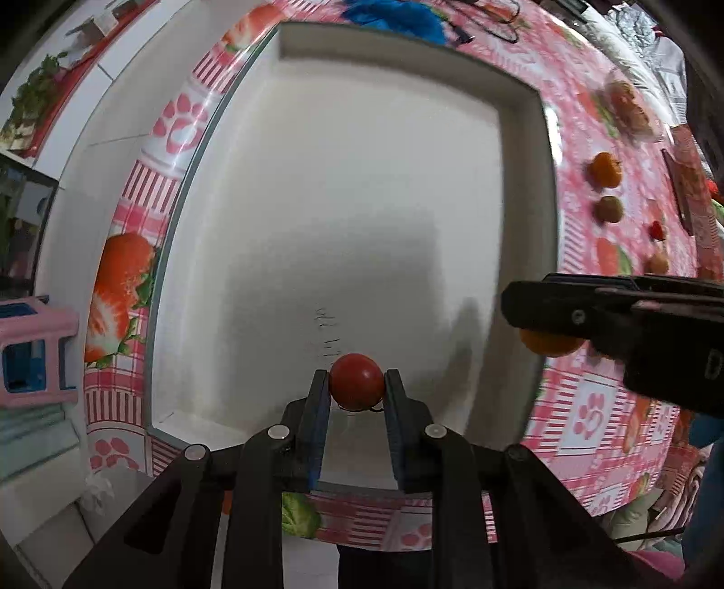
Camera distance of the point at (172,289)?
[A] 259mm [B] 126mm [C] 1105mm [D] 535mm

B

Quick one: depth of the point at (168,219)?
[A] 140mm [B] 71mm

A

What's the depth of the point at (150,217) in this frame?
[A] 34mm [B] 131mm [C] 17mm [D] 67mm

B

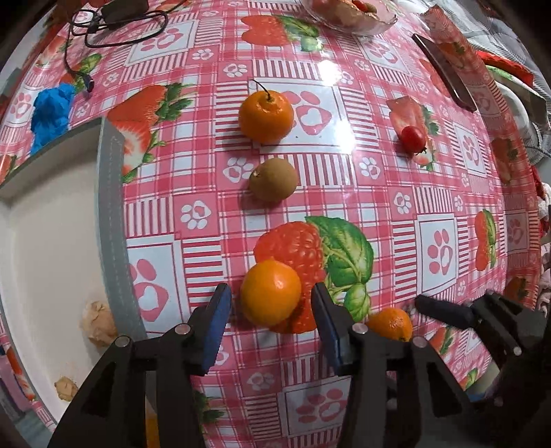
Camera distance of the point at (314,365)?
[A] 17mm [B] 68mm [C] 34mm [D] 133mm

D

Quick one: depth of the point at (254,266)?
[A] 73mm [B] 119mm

B

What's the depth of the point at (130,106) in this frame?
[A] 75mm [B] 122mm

B

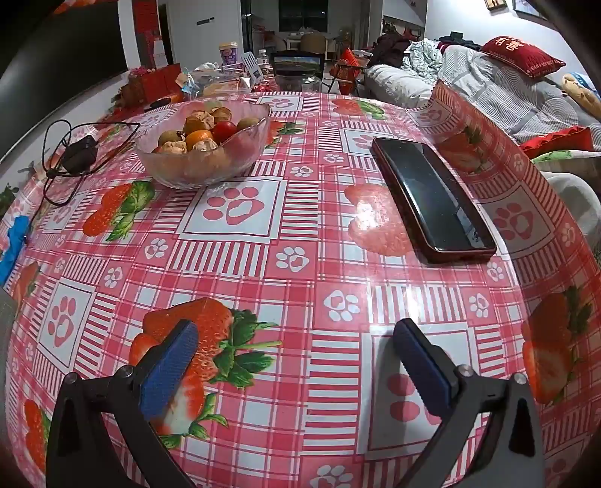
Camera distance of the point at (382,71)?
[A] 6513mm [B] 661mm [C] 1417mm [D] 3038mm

C

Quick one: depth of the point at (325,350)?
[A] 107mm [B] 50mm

A

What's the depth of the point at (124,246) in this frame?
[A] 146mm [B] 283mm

A

